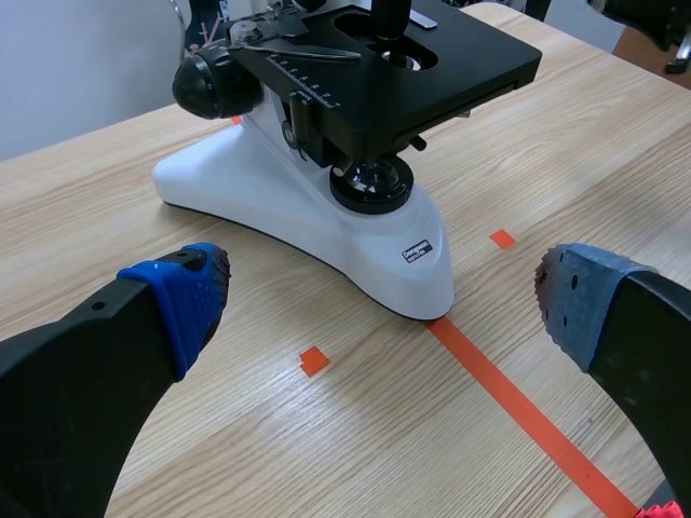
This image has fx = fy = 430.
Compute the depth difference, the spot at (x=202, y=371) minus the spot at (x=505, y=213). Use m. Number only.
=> -0.110
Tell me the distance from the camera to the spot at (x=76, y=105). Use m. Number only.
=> 1.169
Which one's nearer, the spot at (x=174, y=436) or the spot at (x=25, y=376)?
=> spot at (x=25, y=376)
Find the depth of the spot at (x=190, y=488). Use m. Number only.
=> 0.269
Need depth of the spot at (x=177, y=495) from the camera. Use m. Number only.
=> 0.266
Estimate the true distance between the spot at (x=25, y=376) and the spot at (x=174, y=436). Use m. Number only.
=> 0.258
